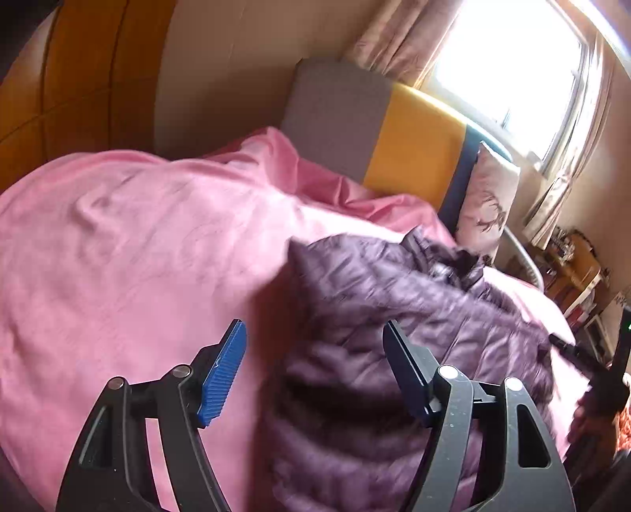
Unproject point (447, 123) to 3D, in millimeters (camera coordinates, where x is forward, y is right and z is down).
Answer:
(828, 575, -616)

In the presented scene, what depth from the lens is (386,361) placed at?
195mm

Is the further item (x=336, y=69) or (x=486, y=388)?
(x=336, y=69)

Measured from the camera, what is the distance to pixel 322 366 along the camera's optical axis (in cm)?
18.5

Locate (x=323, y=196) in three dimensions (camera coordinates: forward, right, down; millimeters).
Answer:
(890, 25, -250)

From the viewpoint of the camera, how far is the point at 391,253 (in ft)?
1.072

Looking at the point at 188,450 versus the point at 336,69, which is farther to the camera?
the point at 336,69

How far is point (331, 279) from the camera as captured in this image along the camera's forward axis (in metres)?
0.245

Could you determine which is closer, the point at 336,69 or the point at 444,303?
the point at 444,303

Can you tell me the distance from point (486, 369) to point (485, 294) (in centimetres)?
18.6

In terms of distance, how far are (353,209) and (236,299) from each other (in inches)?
28.23

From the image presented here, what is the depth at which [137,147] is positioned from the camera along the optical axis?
1005 mm

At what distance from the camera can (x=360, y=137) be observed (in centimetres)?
86.3

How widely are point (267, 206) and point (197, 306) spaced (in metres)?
0.211

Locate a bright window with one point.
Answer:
(512,59)

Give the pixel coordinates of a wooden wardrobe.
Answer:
[79,79]

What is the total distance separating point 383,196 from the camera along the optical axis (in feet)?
3.155

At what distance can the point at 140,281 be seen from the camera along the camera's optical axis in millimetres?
217

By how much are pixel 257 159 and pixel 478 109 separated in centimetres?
136.9
